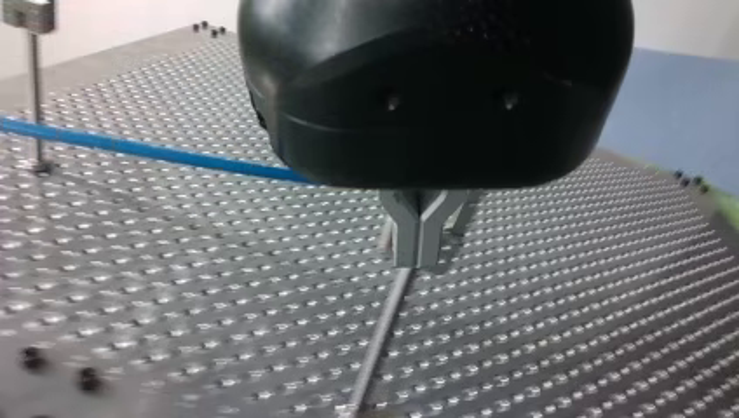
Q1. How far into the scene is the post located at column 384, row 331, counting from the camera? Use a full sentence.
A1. In this image, the depth of the post located at column 384, row 331 is roughly 25.0 centimetres.

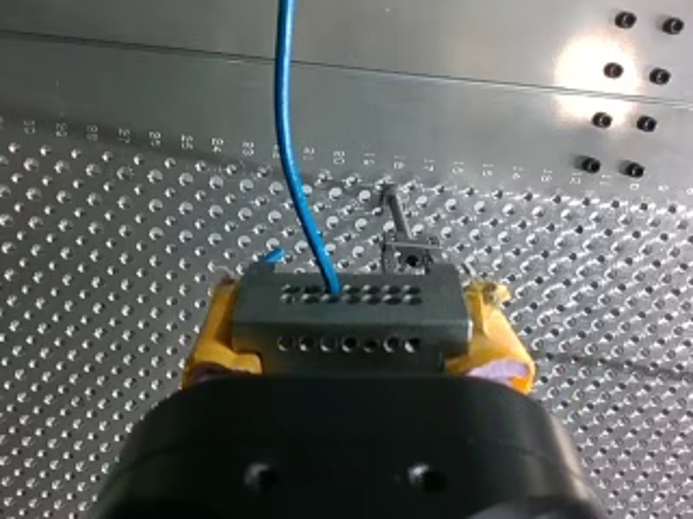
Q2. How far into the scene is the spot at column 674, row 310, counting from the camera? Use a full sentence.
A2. In this image, the depth of the spot at column 674, row 310 is roughly 47.4 centimetres.

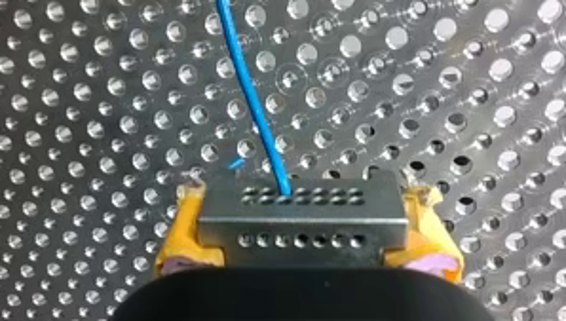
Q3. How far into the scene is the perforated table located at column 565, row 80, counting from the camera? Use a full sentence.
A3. In this image, the depth of the perforated table located at column 565, row 80 is roughly 23.0 centimetres.

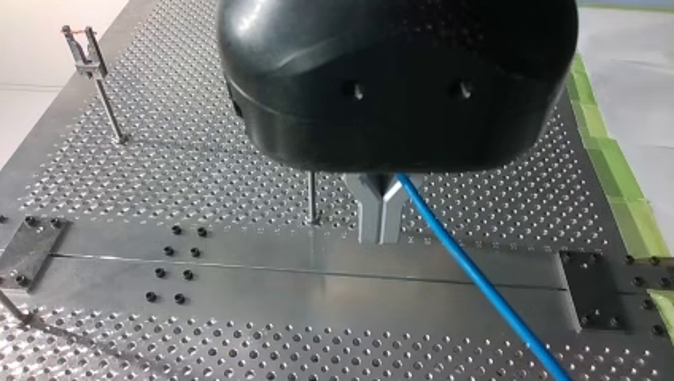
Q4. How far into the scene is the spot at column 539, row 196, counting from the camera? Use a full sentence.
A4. In this image, the depth of the spot at column 539, row 196 is roughly 62.7 centimetres.

